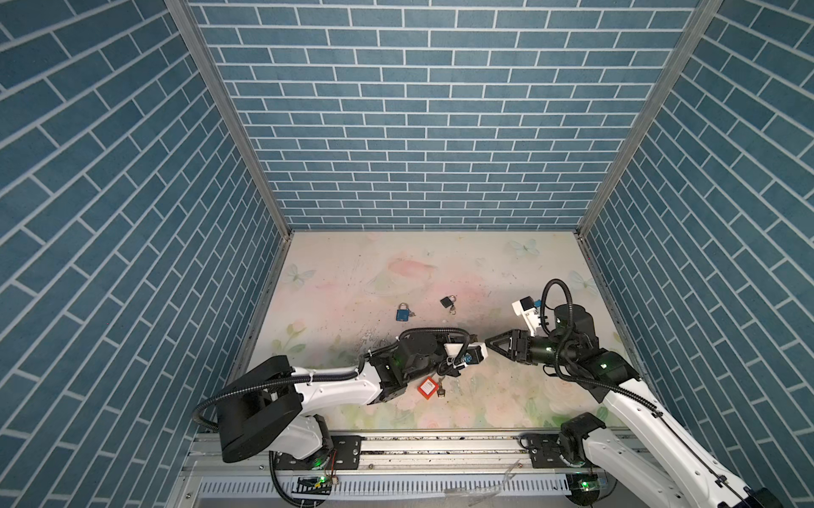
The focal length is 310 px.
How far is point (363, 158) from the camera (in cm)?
102.3
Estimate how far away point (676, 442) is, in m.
0.46
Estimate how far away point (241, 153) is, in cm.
97.4
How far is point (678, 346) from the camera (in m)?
0.81
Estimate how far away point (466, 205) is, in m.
1.18
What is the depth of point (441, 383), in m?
0.86
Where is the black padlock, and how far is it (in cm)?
(447, 302), 101.9 cm
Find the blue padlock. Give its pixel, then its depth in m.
(402, 313), 0.986 m
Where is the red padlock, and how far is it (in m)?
(428, 387), 0.838 m
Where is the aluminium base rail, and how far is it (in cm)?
(511, 469), 73.2 cm
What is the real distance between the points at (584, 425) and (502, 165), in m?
0.77
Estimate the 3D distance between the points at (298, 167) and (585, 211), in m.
1.07
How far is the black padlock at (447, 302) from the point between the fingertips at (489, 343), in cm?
29.8
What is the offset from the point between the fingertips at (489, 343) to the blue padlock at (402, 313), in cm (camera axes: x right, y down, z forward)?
-22.3, -2.7, 24.8
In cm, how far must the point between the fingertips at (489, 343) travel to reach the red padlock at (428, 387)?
22.8
